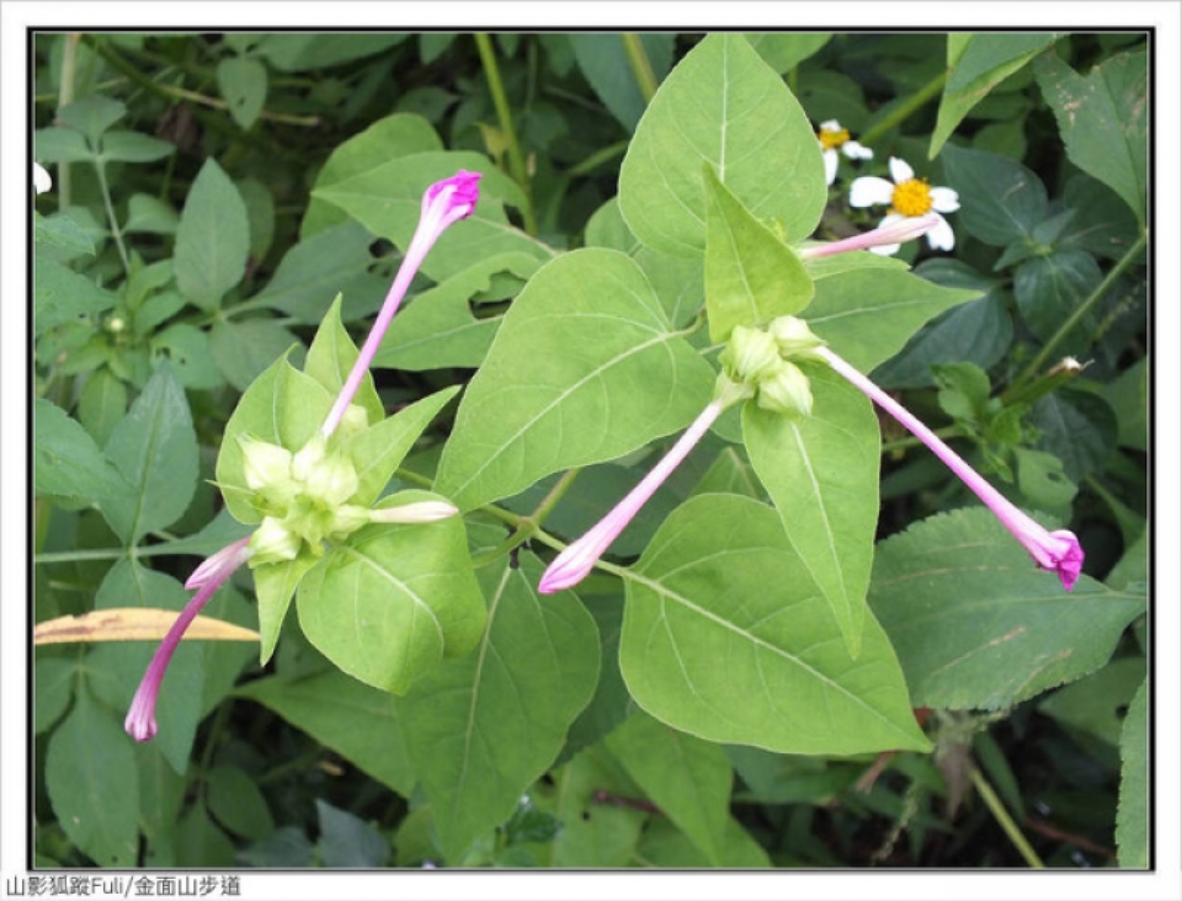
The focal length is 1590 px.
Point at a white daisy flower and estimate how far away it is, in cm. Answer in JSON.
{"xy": [907, 203], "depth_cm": 30.2}
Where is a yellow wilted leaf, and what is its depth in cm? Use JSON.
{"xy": [133, 628], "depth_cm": 26.0}
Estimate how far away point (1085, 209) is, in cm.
30.5
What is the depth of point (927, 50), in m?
0.326
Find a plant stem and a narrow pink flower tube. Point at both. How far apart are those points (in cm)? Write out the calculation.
Plant stem: pixel (507, 126), depth ≈ 32.7 cm
Narrow pink flower tube: pixel (1012, 519), depth ≈ 21.6 cm
Difference across the image ≈ 10.7 cm
Depth difference = 32.7 - 21.6 = 11.1 cm
Straight-line distance = √(difference across the image² + depth difference²) = √(10.7² + 11.1²) = 15.4 cm
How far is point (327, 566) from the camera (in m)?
0.221
